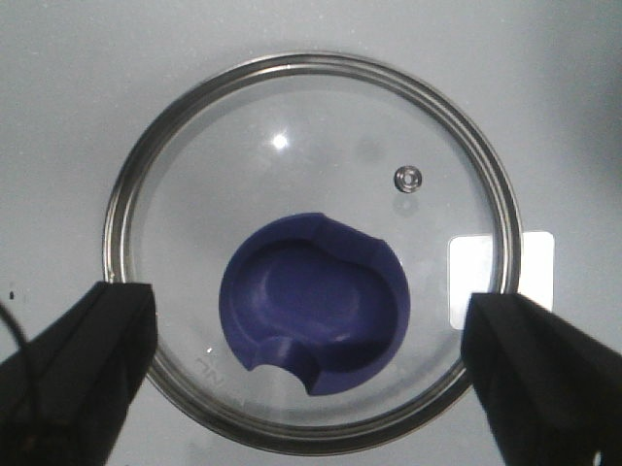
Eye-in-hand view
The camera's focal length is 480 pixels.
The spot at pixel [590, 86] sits 18.9 cm from the camera.
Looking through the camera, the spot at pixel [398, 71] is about 18.2 cm away.
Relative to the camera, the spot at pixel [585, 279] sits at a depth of 20.4 cm.
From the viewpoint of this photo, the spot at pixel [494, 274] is 20.3 cm away.
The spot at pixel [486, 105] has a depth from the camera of 19.0 cm.
